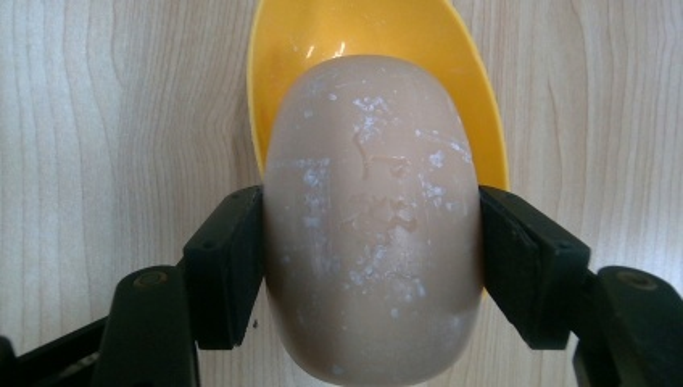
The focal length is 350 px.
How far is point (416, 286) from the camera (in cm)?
7.5
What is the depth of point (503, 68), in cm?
17.4
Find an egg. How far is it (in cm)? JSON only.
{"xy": [371, 192], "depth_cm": 7.5}
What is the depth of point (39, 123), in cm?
14.5
